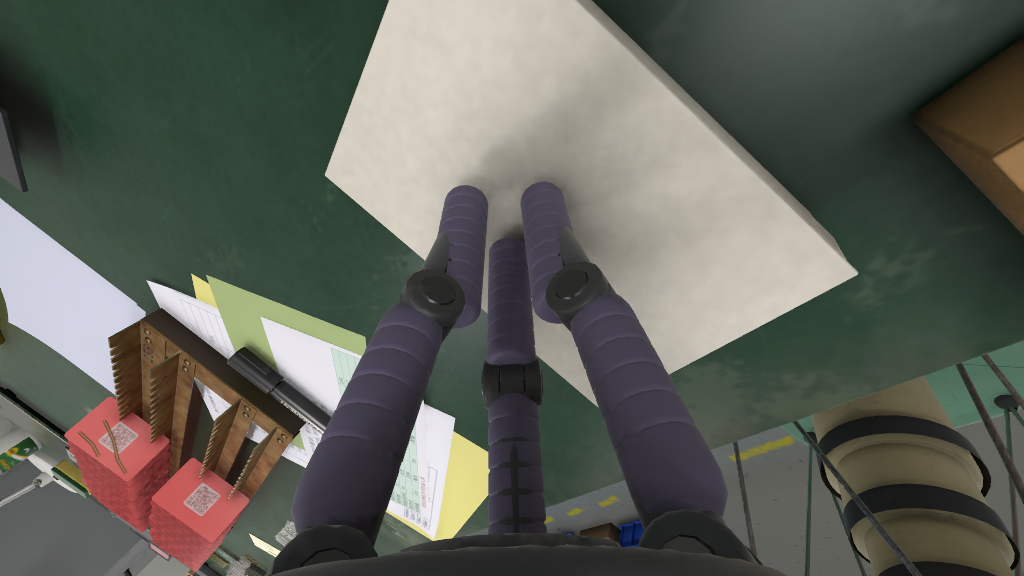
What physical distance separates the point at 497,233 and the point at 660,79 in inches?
2.73

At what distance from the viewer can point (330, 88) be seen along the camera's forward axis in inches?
7.71

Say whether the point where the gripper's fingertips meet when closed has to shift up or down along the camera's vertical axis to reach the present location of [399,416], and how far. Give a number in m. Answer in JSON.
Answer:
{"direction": "down", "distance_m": 0.037}

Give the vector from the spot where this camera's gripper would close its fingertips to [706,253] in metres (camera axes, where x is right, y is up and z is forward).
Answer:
(0.061, -0.005, -0.004)

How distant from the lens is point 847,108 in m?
0.13

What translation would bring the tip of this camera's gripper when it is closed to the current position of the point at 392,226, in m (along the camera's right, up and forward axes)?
(-0.046, 0.009, 0.036)

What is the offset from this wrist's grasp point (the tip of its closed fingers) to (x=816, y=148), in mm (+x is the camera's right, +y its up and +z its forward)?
(105, 32, 11)

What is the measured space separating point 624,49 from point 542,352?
0.365 ft

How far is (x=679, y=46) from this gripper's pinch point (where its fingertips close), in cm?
8.9

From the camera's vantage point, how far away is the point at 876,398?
0.58 metres

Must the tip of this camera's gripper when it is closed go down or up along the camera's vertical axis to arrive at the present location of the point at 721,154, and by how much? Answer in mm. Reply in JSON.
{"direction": "up", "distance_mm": 20}

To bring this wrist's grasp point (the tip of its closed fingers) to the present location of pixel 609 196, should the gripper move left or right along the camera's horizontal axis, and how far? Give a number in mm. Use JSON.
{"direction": "right", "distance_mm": 32}

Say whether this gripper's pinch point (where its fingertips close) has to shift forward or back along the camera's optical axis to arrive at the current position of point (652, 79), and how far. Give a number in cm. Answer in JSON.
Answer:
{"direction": "back", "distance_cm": 2.3}

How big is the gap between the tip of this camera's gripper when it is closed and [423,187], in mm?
42

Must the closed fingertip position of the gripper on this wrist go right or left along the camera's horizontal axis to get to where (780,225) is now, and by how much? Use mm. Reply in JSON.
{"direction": "right", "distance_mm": 76}

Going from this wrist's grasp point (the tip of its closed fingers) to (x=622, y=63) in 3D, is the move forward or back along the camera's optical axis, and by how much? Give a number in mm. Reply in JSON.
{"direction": "back", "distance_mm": 22}

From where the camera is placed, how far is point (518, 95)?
0.395ft

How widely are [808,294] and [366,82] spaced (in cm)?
15.2

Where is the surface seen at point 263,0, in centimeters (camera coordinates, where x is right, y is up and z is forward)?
(-11.1, 12.9, 18.4)

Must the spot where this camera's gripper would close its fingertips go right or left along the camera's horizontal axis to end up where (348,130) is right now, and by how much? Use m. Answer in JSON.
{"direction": "left", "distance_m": 0.057}
